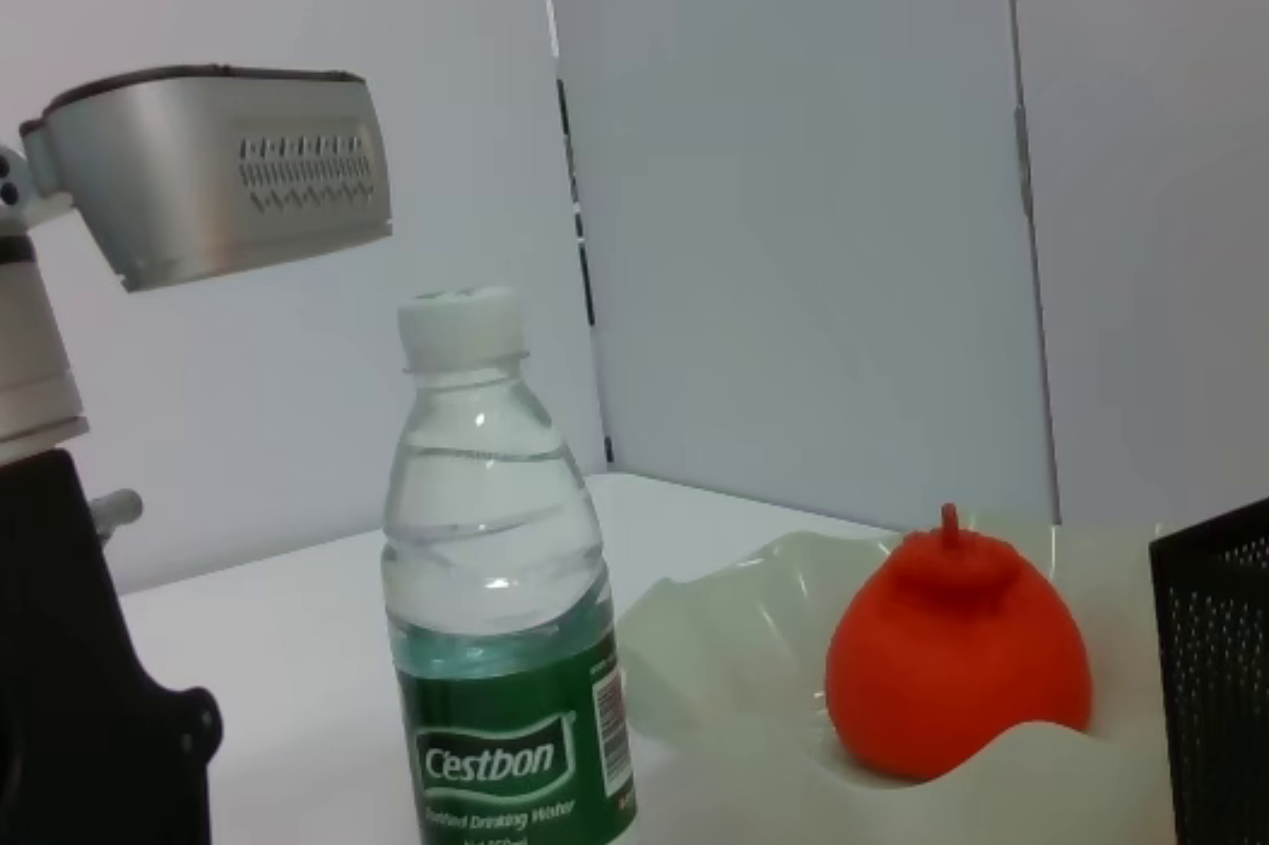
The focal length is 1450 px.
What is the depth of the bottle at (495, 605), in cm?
38.8
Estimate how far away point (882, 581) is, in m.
0.484
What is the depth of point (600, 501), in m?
0.911
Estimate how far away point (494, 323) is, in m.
0.382
